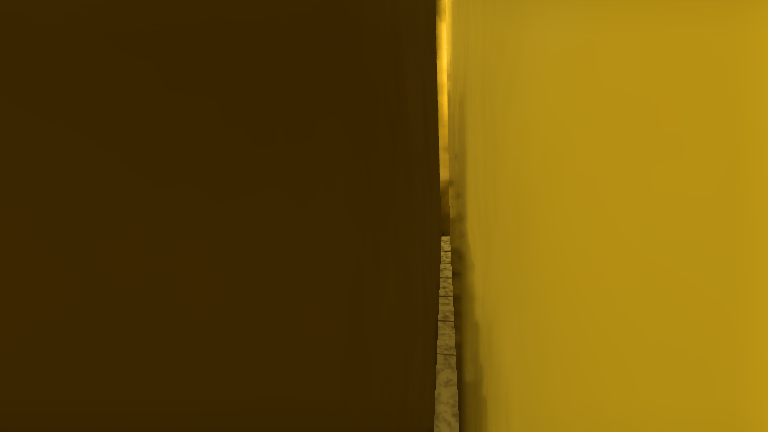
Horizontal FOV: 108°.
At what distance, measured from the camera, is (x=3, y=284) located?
0.045m

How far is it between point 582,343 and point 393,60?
0.423 meters

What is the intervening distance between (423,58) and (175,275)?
111.1 centimetres

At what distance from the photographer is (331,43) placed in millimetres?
181

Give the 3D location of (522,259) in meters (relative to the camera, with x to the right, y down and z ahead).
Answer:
(0.057, 0.018, 0.115)

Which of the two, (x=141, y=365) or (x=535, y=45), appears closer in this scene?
(x=141, y=365)

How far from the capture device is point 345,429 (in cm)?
19.0

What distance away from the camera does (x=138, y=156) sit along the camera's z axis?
66 millimetres

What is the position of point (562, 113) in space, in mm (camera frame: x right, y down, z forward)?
(46, -27, 73)

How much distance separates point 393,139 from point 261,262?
0.313m

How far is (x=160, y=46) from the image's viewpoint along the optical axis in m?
0.072

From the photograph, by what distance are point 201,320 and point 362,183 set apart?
17.3cm

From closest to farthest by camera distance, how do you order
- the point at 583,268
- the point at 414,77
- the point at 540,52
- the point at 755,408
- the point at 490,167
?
1. the point at 755,408
2. the point at 583,268
3. the point at 540,52
4. the point at 490,167
5. the point at 414,77

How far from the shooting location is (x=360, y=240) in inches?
9.14

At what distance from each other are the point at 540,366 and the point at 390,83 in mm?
365

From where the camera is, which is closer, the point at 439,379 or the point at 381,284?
the point at 381,284

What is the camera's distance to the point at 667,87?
0.126 feet

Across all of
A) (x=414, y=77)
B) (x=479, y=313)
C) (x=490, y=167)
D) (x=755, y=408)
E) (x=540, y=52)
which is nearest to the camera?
(x=755, y=408)

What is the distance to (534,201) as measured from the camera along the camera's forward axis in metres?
0.098

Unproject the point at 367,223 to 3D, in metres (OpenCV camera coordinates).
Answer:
(-0.015, 0.007, 0.254)

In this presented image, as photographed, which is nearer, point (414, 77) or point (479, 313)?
point (479, 313)

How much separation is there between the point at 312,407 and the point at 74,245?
0.133m

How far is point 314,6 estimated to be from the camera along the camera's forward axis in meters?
0.158
